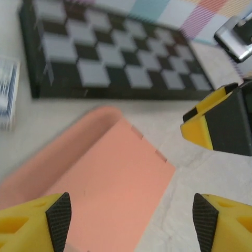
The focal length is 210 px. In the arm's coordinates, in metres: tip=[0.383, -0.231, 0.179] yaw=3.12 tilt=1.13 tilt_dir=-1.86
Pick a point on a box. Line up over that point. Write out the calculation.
Box: at (103, 173)
Spot straight below the gripper: (53, 240)
Error right in the picture ≈ 0.030 m
Error up in the picture ≈ 0.062 m
Picture right, in the arm's axes = (cos(yaw), sin(yaw)) = (cos(3.12), sin(3.12)) = (-1.000, 0.022)
Picture up, in the arm's axes = (-sin(yaw), cos(yaw)) = (-0.022, -1.000)
Move = error right · picture right + error up · picture up = 0.030 · (-1.000, 0.022) + 0.062 · (-0.022, -1.000) = (-0.031, -0.061) m
New position = tip + move = (0.383, -0.231) + (-0.031, -0.061) = (0.352, -0.292) m
Distance to move = √((-0.031)² + (-0.061)²) = 0.068 m
Lined up before moving (within 0.02 m)? 0.068 ≥ 0.02, so no
